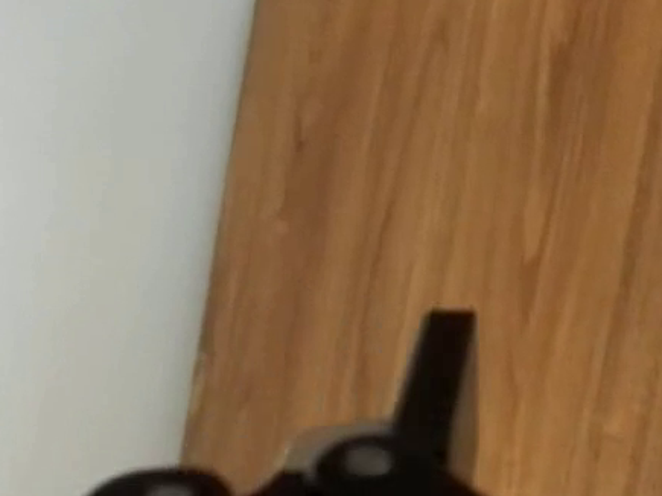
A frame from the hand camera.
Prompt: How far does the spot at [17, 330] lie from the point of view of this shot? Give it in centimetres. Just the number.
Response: 77.6

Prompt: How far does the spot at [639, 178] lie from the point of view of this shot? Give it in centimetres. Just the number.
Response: 46.2

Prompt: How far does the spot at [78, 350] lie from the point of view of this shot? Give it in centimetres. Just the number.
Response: 79.6

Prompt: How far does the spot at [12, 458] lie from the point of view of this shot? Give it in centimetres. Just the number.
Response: 79.1

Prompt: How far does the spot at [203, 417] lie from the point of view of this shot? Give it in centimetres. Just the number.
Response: 81.5

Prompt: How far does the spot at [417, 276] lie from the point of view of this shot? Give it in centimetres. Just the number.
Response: 60.2

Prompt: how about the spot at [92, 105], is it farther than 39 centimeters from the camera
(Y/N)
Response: Y.

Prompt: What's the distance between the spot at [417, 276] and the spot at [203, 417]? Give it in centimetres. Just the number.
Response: 27.1

